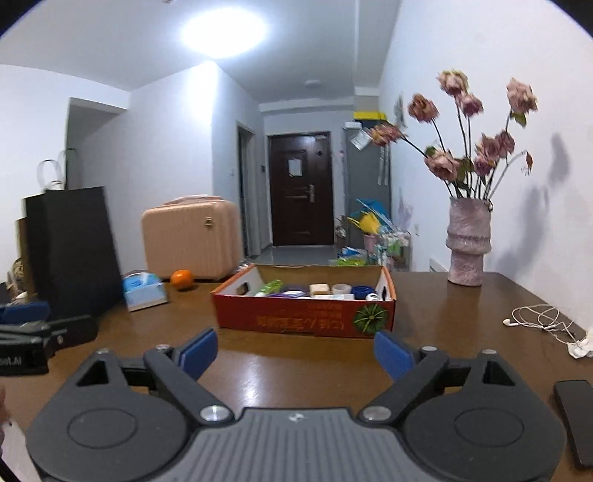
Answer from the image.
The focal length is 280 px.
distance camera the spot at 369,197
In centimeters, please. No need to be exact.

307

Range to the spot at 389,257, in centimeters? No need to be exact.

221

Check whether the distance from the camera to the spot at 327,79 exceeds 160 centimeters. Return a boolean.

true

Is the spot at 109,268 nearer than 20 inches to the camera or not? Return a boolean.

false

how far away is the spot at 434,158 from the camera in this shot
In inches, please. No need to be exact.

20

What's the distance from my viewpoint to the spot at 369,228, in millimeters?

2750

